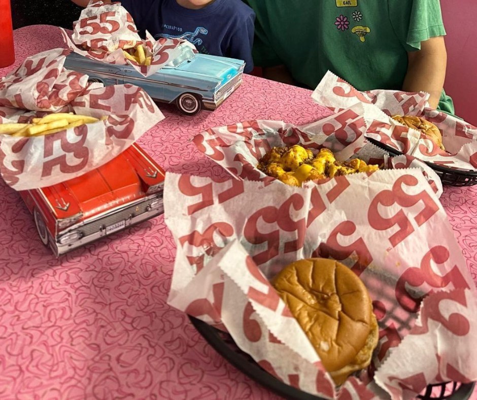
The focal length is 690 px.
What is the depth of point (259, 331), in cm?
53.6
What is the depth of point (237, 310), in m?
0.54
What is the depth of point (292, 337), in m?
0.52
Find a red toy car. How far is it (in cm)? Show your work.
Location: (97, 201)
Opposite edges: (36, 227), (163, 174)
Size in pixels = sqrt((163 - 36)^2 + (227 - 174)^2) = 138 px
True size ≈ 12.8 cm
Depth = focal length * true size / size in pixels = 690 * 12.8 / 138 = 64.0 cm
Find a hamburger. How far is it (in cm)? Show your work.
Location: (331, 313)
Opposite edges: (300, 260), (363, 368)
Size in pixels = sqrt((363 - 300)^2 + (368 - 260)^2) = 125 px
True size ≈ 10.4 cm
Depth = focal length * true size / size in pixels = 690 * 10.4 / 125 = 57.4 cm
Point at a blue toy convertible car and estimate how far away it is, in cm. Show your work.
Location: (172, 77)
Opposite edges: (64, 65), (239, 84)
Size in pixels = sqrt((239 - 64)^2 + (84 - 65)^2) = 176 px
True size ≈ 21.6 cm
Depth = focal length * true size / size in pixels = 690 * 21.6 / 176 = 84.7 cm
